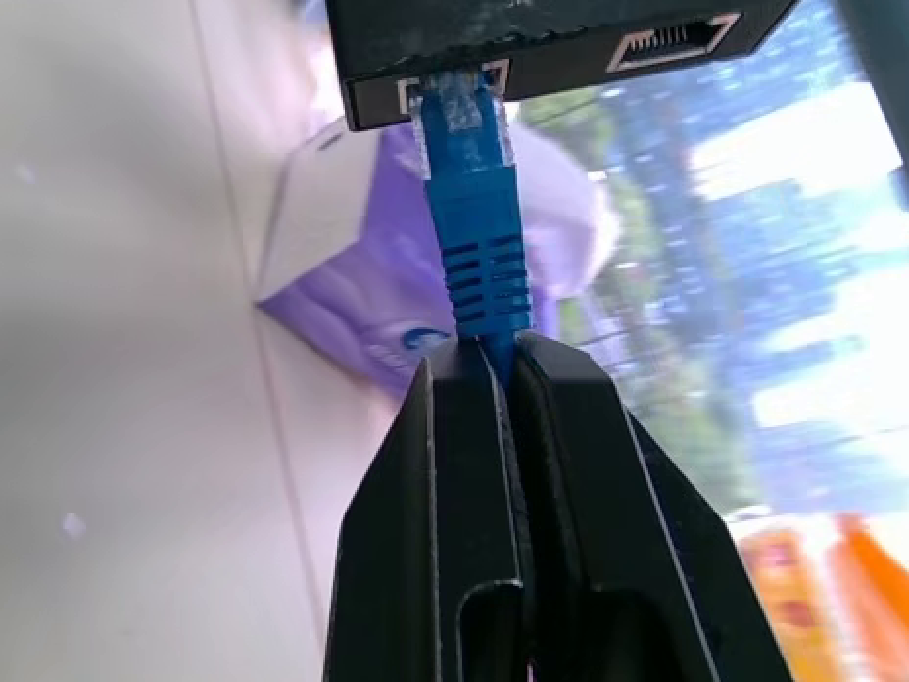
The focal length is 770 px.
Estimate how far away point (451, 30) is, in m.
0.087
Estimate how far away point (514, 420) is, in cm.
8.3
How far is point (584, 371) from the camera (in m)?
0.081
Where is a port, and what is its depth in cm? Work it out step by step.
Position in the image: (692, 40)
Edges: (615, 54), (728, 32)
Apparent span = √((728 - 615)² + (54 - 32)²) = 115 px
Real span ≈ 1.3 cm
Depth = focal length × real span / apparent span = 770 × 1.3 / 115 = 8.7 cm
